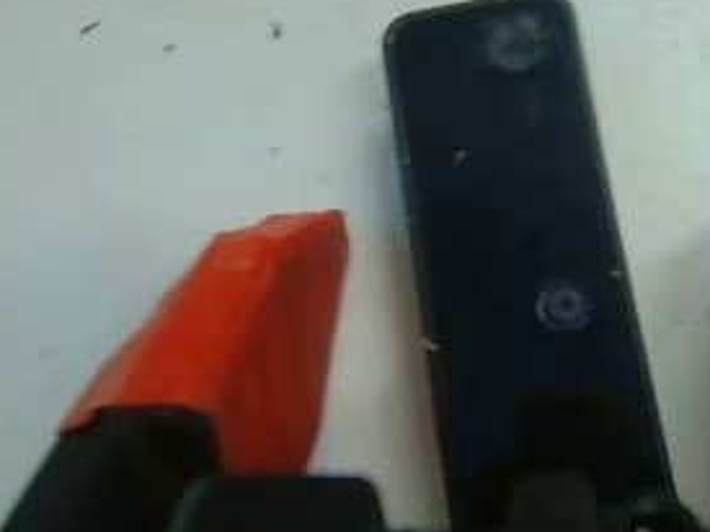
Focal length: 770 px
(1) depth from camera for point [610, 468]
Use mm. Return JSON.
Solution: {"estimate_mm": 96}
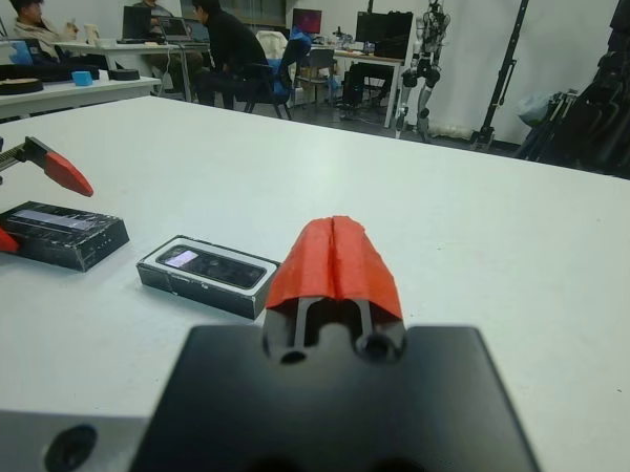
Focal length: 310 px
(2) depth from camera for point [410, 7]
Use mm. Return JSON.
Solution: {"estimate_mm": 3241}
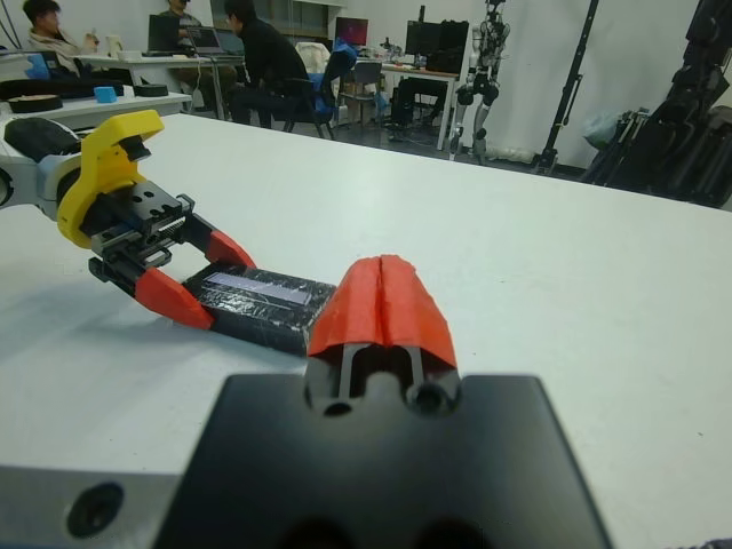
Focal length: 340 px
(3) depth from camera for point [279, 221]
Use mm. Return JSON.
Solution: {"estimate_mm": 408}
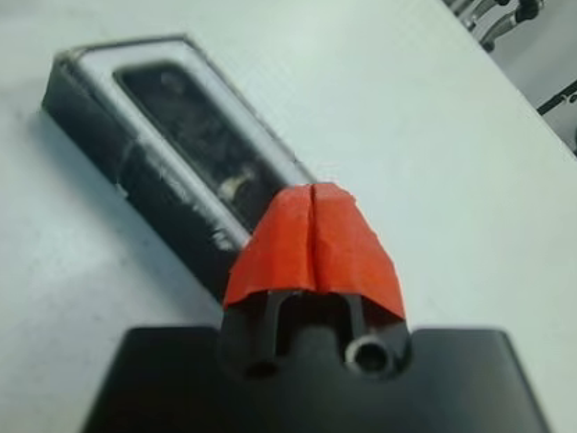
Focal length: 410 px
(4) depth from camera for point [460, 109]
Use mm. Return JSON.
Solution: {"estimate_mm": 357}
